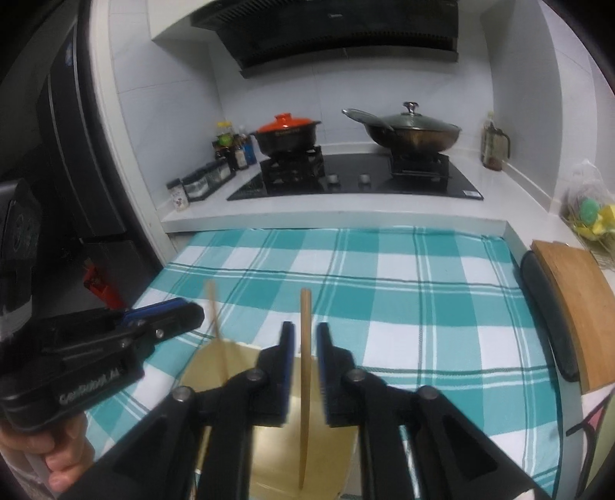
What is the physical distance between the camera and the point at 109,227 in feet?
2.504

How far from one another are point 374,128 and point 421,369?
0.613m

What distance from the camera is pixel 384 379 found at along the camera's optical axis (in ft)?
0.873

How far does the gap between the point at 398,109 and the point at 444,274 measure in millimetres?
763

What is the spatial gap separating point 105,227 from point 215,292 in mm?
819

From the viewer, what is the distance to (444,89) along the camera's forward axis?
0.619 m

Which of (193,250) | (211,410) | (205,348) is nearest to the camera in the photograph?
(211,410)

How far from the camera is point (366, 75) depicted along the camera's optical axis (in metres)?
0.694

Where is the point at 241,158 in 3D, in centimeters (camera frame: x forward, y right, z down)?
(95.9, -27.8, -48.2)

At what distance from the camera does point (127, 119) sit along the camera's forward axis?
1.580 ft

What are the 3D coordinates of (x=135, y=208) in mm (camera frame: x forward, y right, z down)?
(612, -545, -187)

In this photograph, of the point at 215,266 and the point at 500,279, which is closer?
the point at 500,279

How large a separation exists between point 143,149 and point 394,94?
0.955m

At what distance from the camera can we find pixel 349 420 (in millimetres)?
63

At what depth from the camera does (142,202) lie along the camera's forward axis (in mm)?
619

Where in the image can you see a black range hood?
(338, 32)

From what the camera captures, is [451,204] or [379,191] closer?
[451,204]

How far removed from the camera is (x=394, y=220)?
48.8 centimetres
